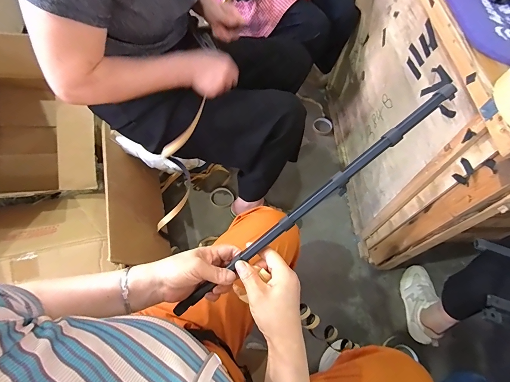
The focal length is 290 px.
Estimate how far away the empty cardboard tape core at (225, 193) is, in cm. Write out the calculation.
Edge pixels: (209, 197), (234, 197)
Actual size ~ 9.1 cm
Size in pixels = 234 - 209 = 25 px
Depth = focal length * actual size / size in pixels = 290 * 9.1 / 25 = 105.6 cm
